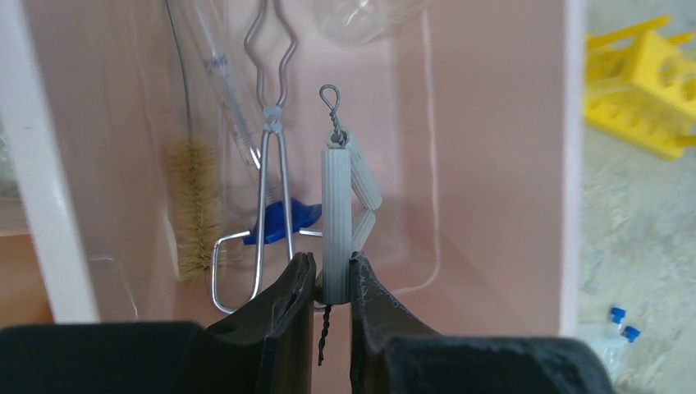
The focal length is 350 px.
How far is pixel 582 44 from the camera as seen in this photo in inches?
6.18

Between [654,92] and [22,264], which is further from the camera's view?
[654,92]

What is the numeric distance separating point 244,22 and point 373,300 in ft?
0.718

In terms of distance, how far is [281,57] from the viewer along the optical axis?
247 mm

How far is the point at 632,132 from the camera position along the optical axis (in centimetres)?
36.9

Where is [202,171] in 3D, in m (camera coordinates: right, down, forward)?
(-0.093, -0.017, 0.216)

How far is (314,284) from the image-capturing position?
4.43 inches

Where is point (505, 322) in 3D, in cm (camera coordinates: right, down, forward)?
(8.5, 6.8, 19.6)

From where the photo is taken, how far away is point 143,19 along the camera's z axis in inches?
7.86

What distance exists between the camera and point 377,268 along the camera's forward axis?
289 millimetres

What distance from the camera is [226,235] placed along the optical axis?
0.722 feet

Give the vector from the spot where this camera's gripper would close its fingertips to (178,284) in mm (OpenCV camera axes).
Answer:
(-94, 24, 55)

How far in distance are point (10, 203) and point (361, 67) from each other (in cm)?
23.5

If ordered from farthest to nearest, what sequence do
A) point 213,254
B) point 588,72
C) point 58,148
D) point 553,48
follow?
point 588,72, point 213,254, point 553,48, point 58,148

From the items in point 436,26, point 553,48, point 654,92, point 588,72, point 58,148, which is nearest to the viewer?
point 58,148

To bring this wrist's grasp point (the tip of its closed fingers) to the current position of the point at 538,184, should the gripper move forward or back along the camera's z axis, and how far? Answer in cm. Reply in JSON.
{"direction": "forward", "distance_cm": 2.7}

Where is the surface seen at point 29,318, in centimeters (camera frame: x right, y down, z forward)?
(-17.7, 6.5, 19.2)

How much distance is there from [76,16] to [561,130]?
19.9cm

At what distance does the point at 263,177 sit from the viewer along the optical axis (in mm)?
227

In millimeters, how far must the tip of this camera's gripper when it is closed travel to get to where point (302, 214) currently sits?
90

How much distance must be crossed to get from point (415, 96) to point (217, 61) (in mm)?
140

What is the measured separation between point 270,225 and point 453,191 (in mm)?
123

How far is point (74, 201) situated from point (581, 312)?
1.559 ft

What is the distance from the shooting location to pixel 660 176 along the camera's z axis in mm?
418

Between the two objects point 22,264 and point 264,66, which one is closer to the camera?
point 22,264

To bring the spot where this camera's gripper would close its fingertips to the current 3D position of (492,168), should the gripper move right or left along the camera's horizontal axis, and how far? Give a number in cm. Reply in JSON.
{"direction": "right", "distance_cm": 8.8}

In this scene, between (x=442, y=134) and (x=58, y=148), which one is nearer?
(x=58, y=148)
